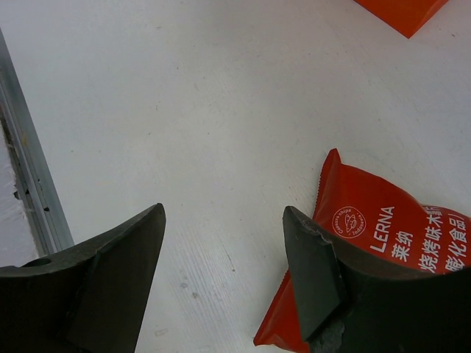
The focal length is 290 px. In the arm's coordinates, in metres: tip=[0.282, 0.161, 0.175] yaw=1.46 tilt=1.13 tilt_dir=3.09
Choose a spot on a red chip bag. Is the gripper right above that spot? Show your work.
Red chip bag: at (383, 243)
Spot straight below the gripper: (248, 232)
Error right in the image ≈ 0.105 m
Error up in the image ≈ -0.013 m
Image right, in the arm's axes = (cos(yaw), sin(yaw)) = (cos(1.46), sin(1.46)) = (0.111, 0.994)
Image up, in the arm's axes = (-sin(yaw), cos(yaw)) = (-0.994, 0.111)
Move = error right × image right + error up × image up = 0.105 × (0.111, 0.994) + (-0.013) × (-0.994, 0.111) = (0.025, 0.103) m
Goal = tip + move = (0.282, 0.161) + (0.025, 0.103) = (0.307, 0.264) m
Distance to move = √(0.025² + 0.103²) = 0.106 m
Lined up (within 0.02 m)? 0.106 ≥ 0.02, so no
